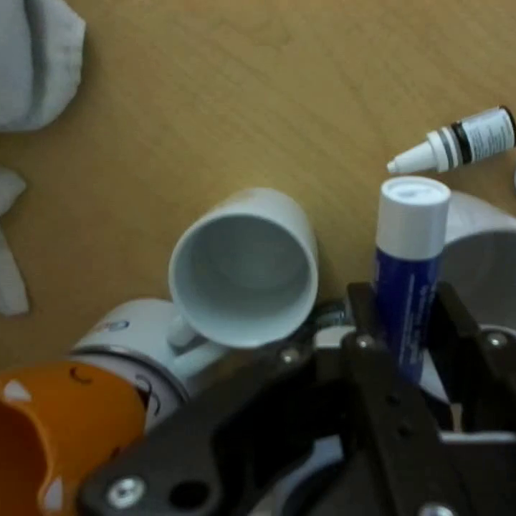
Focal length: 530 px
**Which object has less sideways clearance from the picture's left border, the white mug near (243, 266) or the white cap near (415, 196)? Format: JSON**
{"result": "the white mug"}

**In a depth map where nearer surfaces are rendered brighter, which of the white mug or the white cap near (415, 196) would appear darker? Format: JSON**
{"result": "the white mug"}

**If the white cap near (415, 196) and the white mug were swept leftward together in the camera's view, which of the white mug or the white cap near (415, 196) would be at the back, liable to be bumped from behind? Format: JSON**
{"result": "the white cap"}

